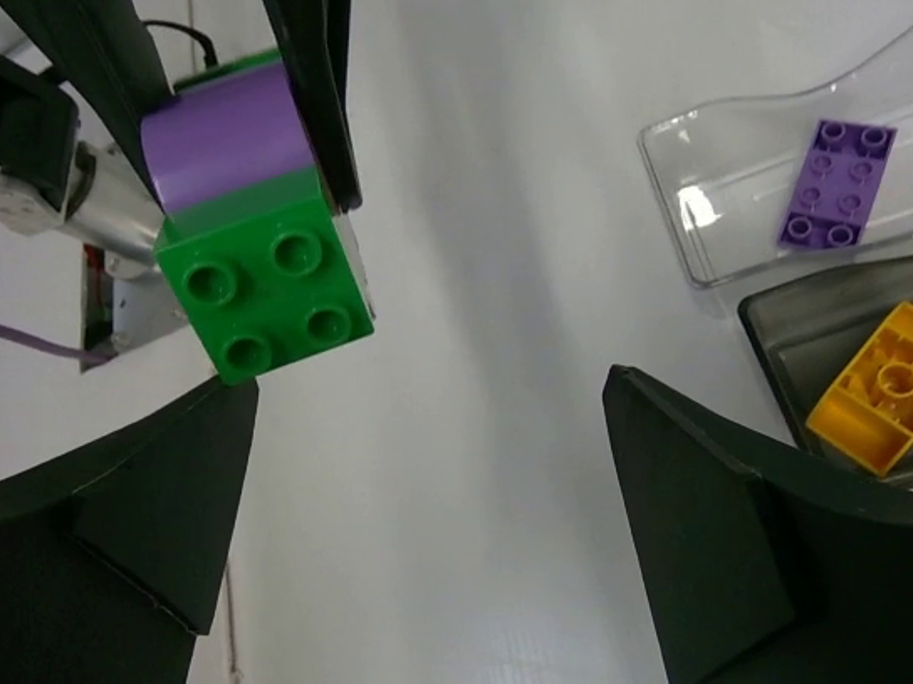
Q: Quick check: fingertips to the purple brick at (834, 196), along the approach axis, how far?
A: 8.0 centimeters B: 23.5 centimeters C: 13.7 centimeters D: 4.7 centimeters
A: C
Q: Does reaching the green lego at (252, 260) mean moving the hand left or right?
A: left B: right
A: A
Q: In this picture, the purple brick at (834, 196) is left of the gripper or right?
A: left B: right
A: B
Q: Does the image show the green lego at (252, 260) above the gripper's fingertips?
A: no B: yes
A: B
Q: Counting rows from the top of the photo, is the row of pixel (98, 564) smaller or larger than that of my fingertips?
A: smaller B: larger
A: B
